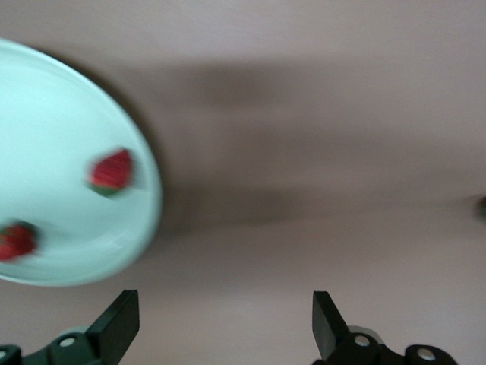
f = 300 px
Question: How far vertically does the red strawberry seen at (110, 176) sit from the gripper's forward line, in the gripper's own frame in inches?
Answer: 2.5 in up

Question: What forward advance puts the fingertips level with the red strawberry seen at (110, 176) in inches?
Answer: 2.4 in

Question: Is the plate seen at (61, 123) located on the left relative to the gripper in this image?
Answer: Yes

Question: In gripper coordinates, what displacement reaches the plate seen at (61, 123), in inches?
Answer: 5.1 in left, 4.1 in up, 2.6 in forward

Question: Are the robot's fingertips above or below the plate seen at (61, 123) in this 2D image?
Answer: Below

